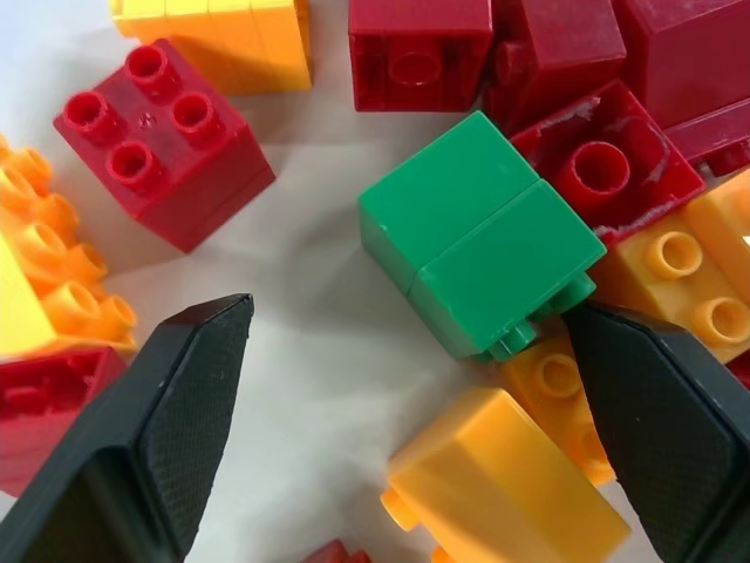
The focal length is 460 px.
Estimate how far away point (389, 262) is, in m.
0.102
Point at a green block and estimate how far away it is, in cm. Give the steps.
Pixel: (438, 196)
Edge pixels: (407, 161), (468, 232)
Apparent size = sqrt((468 - 407)^2 + (232 - 161)^2) = 94 px
Actual size: about 1.9 cm
Distance from the camera = focal length * actual size / apparent size = 460 * 1.9 / 94 = 9.3 cm
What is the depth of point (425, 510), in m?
0.090
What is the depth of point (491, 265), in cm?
8.6
